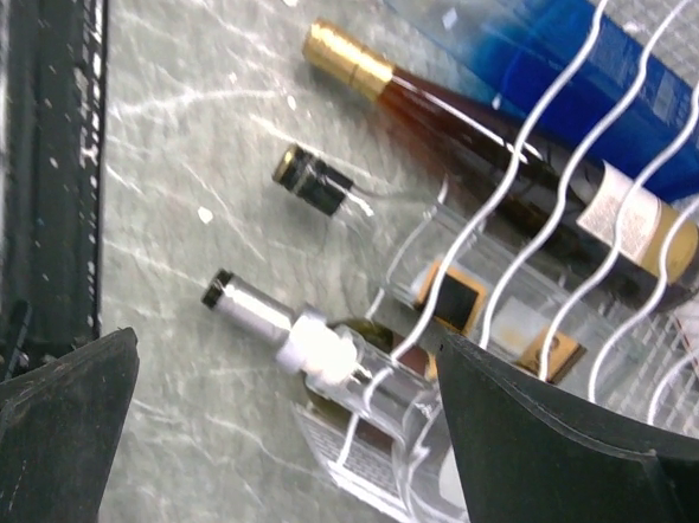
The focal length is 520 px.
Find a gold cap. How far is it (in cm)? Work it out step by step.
Position in the image: (337, 53)
Edges: (308, 34), (386, 86)
Size in pixels = √((386 − 308)² + (86 − 34)²) = 94 px
True size ≈ 6.3 cm
Depth = focal length × true size ÷ size in pixels = 520 × 6.3 ÷ 94 = 34.9 cm
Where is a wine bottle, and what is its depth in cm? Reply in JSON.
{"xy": [466, 133], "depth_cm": 34.7}
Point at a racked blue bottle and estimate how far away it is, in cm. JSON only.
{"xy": [512, 38], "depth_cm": 35.4}
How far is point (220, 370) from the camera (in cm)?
38.5
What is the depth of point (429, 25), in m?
0.396
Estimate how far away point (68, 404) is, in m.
0.108
